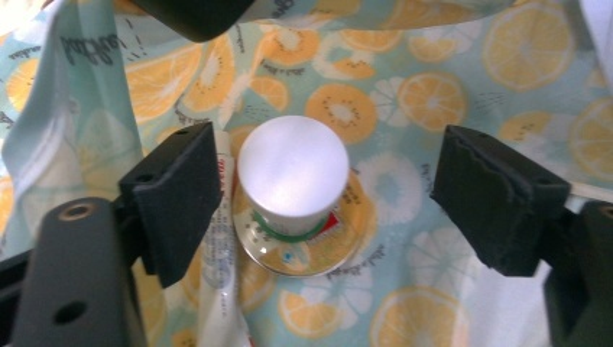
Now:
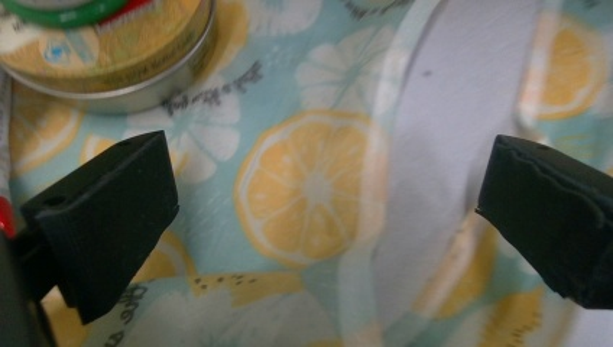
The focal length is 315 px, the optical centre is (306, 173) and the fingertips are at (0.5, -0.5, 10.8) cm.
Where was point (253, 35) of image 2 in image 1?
[379, 225]
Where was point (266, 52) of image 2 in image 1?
[387, 237]
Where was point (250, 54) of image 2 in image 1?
[377, 238]
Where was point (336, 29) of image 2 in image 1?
[430, 222]
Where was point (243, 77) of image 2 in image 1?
[373, 255]
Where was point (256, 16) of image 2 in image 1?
[381, 212]
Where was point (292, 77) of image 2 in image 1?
[404, 257]
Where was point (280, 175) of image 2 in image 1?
[398, 327]
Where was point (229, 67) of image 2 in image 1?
[366, 249]
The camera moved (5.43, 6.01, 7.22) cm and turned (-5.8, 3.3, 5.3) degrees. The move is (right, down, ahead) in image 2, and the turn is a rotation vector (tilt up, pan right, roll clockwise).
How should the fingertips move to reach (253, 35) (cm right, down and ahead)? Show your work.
Match in image 1: (379, 225)
Lens distortion: small
Corrected for the turn = (379, 225) rotated by (5.8, -3.3, -5.3) degrees = (362, 186)
Disparity in y = 186 − 35 = 151 px
Pixels from centre = 186 − 173 = 13 px
Depth = (focal length × move down − pixels from centre × move ahead) ÷ disparity = (315 × 6.01 − 13 × 7.22) ÷ 151 = (1893.15 − 93.86) ÷ 151 = 1799.29 ÷ 151 = 11.9 cm
Right of the camera = (x − centre x) × depth ÷ focal length = (253 − 306) × 11.9 ÷ 315 = -2.0 cm
Down from the camera = (y − centre y) × depth ÷ focal length = (35 − 173) × 11.9 ÷ 315 = -5.2 cm
From the fingertips = (right, down, depth) − fingertips = (-2.0, -5.2, 11.9) − (0.5, -0.5, 10.8) = (-2.5, -4.7, 1.1) cm
Would closing now pinch that exact spot? no
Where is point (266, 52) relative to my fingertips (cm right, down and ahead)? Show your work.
Match in image 1: (387, 237)
Lens distortion: small
Corrected for the turn = (387, 237) rotated by (5.8, -3.3, -5.3) degrees = (371, 197)
Disparity in y = 197 − 52 = 145 px
Pixels from centre = 197 − 173 = 24 px
Depth = (focal length × move down − pixels from centre × move ahead) ÷ disparity = (315 × 6.01 − 24 × 7.22) ÷ 145 = (1893.15 − 173.28) ÷ 145 = 1719.87 ÷ 145 = 11.9 cm
Right of the camera = (x − centre x) × depth ÷ focal length = (266 − 306) × 11.9 ÷ 315 = -1.5 cm
Down from the camera = (y − centre y) × depth ÷ focal length = (52 − 173) × 11.9 ÷ 315 = -4.6 cm
From the fingertips = (right, down, depth) − fingertips = (-1.5, -4.6, 11.9) − (0.5, -0.5, 10.8) = (-2.0, -4.1, 1.1) cm
Would closing now pinch that exact spot? no
